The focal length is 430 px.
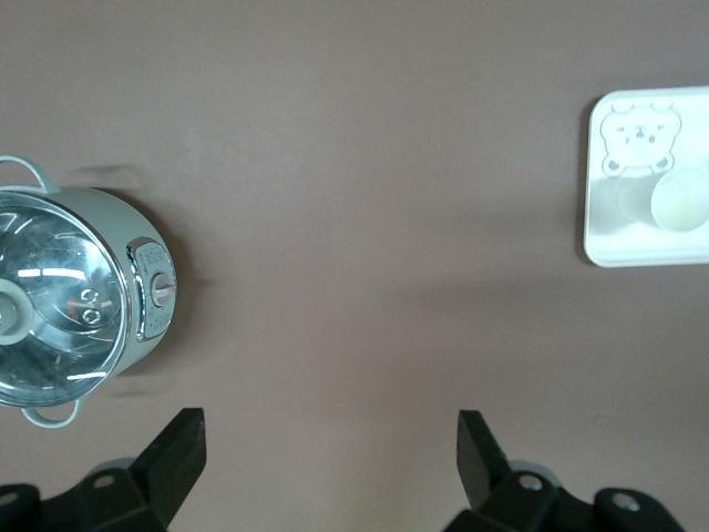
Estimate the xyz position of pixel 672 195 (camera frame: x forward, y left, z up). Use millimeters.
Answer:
(487, -360, 86)

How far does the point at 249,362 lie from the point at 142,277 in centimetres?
20.1

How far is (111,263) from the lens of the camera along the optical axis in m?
0.453

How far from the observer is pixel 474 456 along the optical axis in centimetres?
12.5

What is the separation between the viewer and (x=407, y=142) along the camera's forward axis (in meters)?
0.555

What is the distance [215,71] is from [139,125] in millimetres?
123

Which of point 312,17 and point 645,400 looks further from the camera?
point 645,400

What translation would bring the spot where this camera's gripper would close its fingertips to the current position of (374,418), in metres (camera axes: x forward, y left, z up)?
(0.459, -0.035, -0.152)

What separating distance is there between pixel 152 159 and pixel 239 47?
0.601ft

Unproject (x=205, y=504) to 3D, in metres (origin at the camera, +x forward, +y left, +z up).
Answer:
(0.652, 0.234, -0.358)

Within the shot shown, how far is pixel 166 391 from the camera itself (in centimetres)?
62.0

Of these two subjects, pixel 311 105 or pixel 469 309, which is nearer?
pixel 311 105

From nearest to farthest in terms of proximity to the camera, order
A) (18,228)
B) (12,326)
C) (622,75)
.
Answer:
(12,326) → (18,228) → (622,75)

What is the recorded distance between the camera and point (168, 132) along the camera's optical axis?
55.6cm

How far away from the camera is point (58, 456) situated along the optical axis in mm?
640

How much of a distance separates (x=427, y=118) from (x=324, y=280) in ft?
0.829

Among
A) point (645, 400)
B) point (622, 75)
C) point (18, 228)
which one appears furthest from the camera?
point (645, 400)

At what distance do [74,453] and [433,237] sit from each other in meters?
0.620

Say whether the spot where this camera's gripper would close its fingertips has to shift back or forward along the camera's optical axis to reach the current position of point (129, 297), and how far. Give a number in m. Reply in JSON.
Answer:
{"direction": "forward", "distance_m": 0.298}

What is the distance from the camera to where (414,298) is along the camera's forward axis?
59.2cm

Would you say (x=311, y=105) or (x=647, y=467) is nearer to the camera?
(x=311, y=105)

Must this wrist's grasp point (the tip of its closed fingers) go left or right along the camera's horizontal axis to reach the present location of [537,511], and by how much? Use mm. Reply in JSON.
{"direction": "right", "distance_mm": 50}

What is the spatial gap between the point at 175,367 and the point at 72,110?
36.9cm

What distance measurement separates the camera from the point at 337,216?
0.573 m

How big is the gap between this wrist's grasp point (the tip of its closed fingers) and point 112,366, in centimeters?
40.8

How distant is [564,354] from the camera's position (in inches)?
23.78

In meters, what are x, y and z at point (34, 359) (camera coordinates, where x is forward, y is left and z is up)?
(0.520, 0.395, -0.109)
